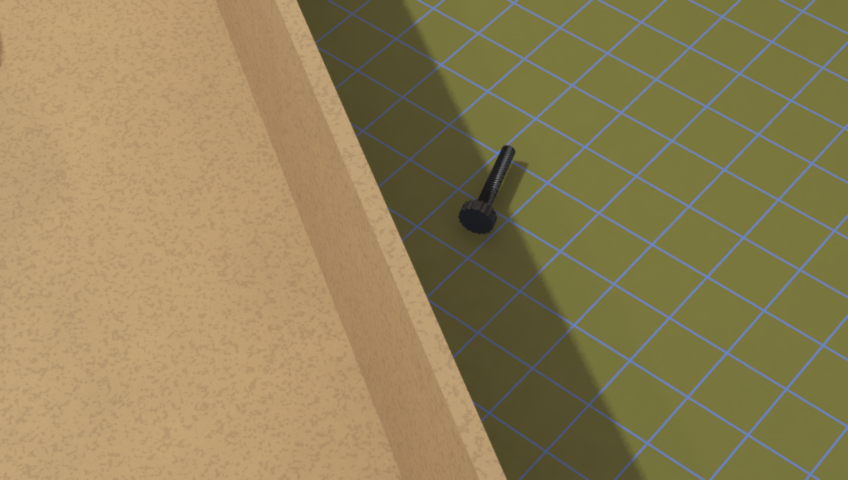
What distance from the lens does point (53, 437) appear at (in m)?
0.380

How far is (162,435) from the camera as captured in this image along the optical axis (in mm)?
380

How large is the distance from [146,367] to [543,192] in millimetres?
115

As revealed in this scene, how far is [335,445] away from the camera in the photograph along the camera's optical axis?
1.239 ft

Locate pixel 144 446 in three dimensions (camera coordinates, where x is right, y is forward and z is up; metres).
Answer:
(-0.065, 0.378, -0.048)

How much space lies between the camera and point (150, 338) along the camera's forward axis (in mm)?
398

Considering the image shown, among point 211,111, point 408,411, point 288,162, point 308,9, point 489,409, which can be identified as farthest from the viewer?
point 308,9

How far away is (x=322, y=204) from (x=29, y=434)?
0.087m

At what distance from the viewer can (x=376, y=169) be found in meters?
0.437

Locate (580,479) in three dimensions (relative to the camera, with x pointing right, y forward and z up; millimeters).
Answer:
(36, 375, -55)

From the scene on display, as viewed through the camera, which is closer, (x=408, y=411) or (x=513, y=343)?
(x=408, y=411)

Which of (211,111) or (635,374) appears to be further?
(211,111)

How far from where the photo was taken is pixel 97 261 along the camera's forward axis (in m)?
0.414

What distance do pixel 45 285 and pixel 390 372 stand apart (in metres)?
0.107

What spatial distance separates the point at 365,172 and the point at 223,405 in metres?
0.081

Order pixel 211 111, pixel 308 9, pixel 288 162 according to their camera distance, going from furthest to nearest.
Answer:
pixel 308 9 > pixel 211 111 > pixel 288 162

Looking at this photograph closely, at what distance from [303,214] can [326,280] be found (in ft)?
0.066

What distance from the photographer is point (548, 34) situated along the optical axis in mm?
471

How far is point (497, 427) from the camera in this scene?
38.4 cm

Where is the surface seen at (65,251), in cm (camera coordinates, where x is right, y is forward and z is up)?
(-9.2, 41.6, -0.3)

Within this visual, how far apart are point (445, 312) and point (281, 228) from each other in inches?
1.94

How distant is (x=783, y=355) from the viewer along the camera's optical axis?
397mm
